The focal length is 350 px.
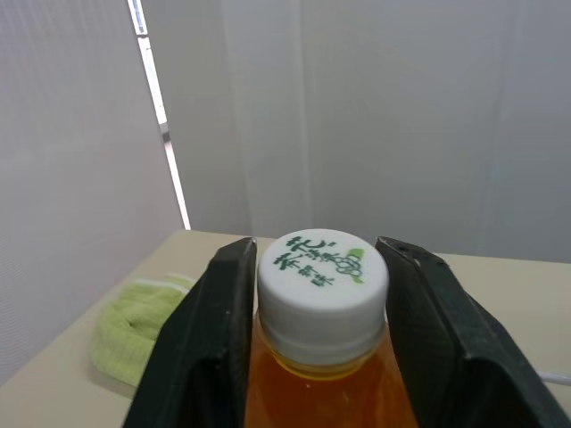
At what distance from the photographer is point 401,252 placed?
80 millimetres

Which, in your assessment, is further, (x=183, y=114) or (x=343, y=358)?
(x=183, y=114)

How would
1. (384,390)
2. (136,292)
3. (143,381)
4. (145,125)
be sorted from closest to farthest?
(143,381) < (384,390) < (136,292) < (145,125)

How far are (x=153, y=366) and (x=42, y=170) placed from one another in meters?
0.59

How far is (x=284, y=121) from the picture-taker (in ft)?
2.60

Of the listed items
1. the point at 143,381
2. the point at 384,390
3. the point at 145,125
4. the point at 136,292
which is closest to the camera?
the point at 143,381

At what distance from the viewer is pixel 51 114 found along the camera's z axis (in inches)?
20.76

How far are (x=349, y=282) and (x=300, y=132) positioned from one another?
0.75 m

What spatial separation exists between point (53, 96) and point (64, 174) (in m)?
0.12

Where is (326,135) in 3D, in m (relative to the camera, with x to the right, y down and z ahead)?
(0.090, -0.173, 0.785)

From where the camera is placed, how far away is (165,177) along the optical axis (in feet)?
2.48

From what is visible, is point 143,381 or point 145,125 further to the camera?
point 145,125

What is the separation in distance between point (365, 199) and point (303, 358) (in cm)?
78.0

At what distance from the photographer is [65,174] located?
557 mm

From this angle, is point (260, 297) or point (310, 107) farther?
point (310, 107)

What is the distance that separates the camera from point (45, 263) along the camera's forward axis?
54.1cm

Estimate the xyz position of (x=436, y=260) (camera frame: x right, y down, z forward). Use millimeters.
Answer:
(32, 10, 74)

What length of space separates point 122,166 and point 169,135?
19.9cm

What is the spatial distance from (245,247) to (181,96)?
766 mm

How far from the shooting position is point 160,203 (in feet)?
2.45

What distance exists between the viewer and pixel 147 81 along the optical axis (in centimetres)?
69.1

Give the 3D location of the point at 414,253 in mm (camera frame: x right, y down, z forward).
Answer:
(29, 9, 78)

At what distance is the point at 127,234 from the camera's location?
67.3 cm
